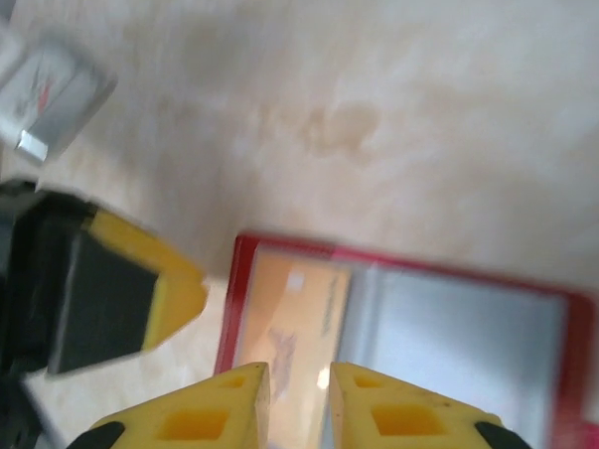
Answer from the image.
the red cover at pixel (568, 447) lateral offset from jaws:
Right 8.8 centimetres.
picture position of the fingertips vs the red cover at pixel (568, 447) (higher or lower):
Higher.
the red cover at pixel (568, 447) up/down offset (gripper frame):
Down 4.6 centimetres.
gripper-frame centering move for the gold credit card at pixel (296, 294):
Left 0.1 centimetres / down 3.3 centimetres.
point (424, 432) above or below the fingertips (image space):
Below.
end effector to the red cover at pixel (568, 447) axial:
1.4 centimetres.
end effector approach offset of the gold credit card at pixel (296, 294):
8.4 centimetres.
